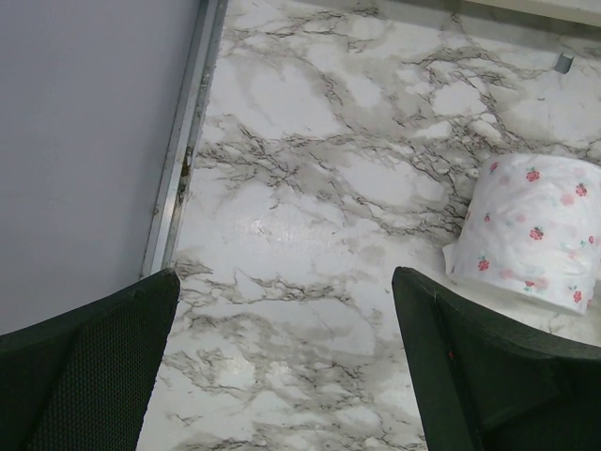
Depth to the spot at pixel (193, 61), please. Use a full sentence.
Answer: The spot at pixel (193, 61) appears at a camera distance of 408 millimeters.
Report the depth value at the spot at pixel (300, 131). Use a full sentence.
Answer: The distance between the lens and the spot at pixel (300, 131) is 388 millimeters.
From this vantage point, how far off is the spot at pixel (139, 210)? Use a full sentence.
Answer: The camera is separated from the spot at pixel (139, 210) by 372 millimeters.
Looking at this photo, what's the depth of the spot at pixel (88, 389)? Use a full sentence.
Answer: The spot at pixel (88, 389) appears at a camera distance of 86 millimeters.
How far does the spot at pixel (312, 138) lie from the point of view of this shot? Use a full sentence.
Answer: Seen from the camera, the spot at pixel (312, 138) lies at a depth of 388 millimeters.
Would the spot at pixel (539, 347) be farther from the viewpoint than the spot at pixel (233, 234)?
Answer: No
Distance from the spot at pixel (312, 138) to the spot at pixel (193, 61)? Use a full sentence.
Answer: The real-world distance between the spot at pixel (193, 61) and the spot at pixel (312, 138) is approximately 162 millimeters.
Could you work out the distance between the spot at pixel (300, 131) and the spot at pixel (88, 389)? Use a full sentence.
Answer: Measured point to point, the spot at pixel (300, 131) and the spot at pixel (88, 389) are 337 millimeters apart.
